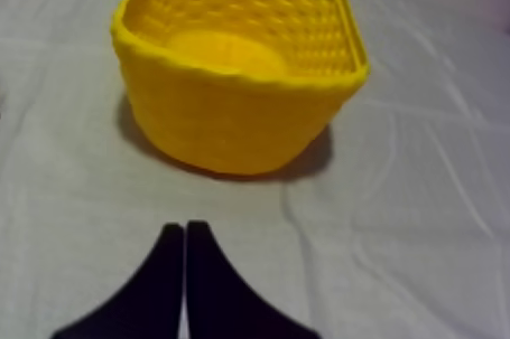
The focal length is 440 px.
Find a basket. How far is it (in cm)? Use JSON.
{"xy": [238, 44], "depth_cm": 46.5}
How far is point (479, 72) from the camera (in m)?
0.550
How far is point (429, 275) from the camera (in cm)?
30.2
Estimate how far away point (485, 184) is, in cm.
38.6
